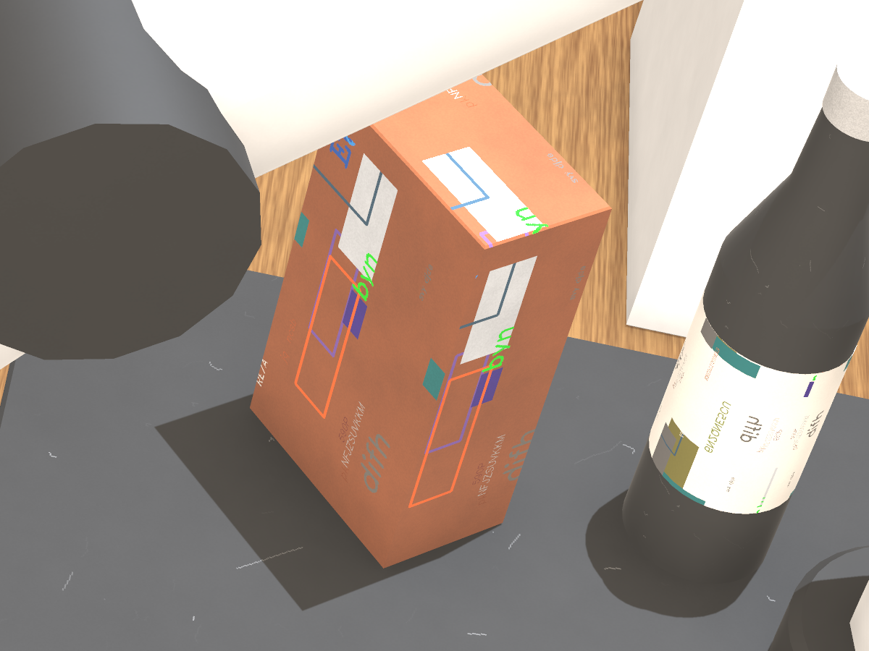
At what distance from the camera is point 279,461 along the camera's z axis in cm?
124.4

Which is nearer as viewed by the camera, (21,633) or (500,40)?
(500,40)

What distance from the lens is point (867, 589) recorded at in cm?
118.5

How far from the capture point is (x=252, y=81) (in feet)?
2.727

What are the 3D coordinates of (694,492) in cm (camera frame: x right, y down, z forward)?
(9.9, 6.3, 121.9)

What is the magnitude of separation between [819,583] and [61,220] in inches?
18.87

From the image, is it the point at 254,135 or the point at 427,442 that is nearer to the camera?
the point at 254,135

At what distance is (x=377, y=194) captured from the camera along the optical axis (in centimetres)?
114.9

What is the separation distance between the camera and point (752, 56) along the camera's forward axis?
2.546 metres

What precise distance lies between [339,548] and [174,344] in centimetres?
12.0

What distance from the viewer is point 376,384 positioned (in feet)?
3.881

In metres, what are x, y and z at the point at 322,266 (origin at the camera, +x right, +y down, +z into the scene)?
(-0.042, -0.022, 1.191)

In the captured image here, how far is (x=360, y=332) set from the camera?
118.3cm

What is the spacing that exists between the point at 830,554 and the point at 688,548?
0.071 metres

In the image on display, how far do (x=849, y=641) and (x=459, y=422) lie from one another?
0.549 feet

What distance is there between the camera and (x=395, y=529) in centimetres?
119.9

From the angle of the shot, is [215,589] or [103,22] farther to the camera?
[215,589]
